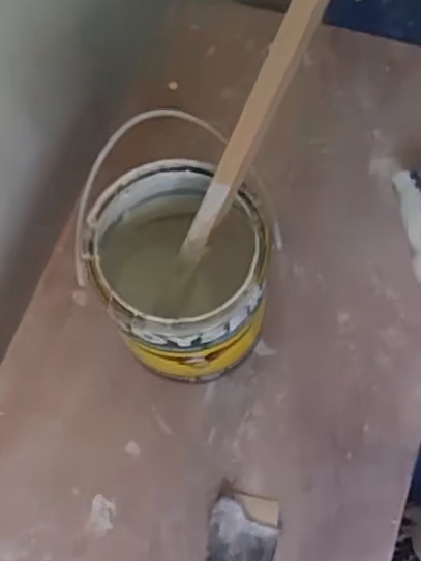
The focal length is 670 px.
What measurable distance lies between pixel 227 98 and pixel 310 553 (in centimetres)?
57.4

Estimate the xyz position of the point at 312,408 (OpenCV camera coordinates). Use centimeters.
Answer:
(11.2, 14.1, 72.4)

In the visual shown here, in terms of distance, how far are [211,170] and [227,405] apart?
269 mm

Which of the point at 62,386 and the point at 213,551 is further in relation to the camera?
the point at 62,386

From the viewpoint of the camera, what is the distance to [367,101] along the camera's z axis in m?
0.842

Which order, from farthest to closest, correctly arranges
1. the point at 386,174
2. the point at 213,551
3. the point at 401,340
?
the point at 386,174
the point at 401,340
the point at 213,551

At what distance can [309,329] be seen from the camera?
0.763 m

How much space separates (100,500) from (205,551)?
124 millimetres

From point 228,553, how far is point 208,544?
0.072ft

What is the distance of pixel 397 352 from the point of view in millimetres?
741

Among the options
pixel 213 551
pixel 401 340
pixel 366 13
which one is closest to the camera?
pixel 213 551

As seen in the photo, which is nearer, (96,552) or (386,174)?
(96,552)

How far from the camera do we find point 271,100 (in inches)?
20.54

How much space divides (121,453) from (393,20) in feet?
4.526

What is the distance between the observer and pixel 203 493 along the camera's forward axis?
2.302 feet

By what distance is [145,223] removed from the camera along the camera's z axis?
0.713 metres

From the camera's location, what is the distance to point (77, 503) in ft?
2.337

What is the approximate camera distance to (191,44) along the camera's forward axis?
0.914m

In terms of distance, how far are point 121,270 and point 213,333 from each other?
16.4cm

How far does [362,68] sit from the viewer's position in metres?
0.851

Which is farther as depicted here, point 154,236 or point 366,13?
point 366,13

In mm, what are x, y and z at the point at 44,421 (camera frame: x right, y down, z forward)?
(-185, 158, 745)

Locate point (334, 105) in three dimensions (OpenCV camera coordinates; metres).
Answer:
(0.154, -0.215, 0.833)
